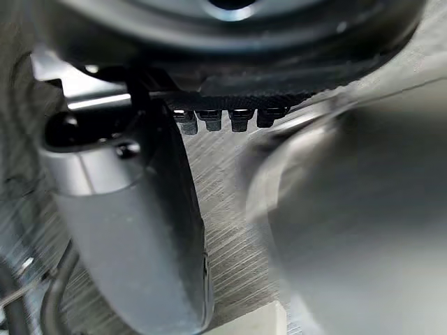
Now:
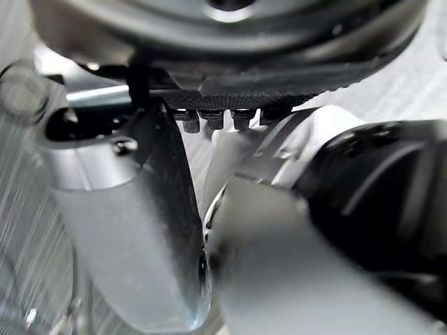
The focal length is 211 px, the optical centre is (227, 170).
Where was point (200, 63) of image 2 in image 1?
on the gripper
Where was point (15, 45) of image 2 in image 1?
hidden
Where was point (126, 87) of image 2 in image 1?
moved
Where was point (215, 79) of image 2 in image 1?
on the gripper
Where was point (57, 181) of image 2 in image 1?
on the gripper
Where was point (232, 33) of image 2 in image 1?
moved
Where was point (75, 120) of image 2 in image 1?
on the gripper
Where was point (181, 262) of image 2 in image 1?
on the gripper
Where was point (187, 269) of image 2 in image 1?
on the gripper
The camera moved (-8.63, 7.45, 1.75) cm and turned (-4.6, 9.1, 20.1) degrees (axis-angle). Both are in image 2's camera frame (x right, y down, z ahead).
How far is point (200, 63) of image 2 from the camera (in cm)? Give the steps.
Match in image 1: it moves with the camera, so can't triangulate
Depth by eye ≈ 4.5 cm
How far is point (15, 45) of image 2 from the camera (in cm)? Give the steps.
Match in image 1: hidden, so can't triangulate
Depth by eye ≈ 58.3 cm
